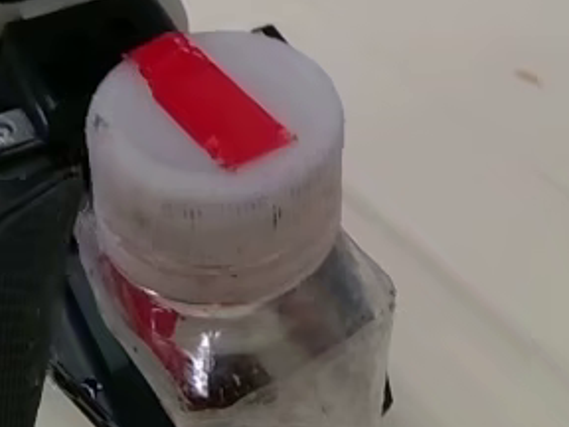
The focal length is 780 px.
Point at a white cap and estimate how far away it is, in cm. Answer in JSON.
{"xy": [202, 234], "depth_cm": 11.3}
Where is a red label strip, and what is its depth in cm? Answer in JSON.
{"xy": [214, 111], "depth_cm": 11.8}
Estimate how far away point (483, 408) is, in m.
0.26
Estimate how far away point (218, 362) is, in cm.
12.6
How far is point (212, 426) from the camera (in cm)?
12.9
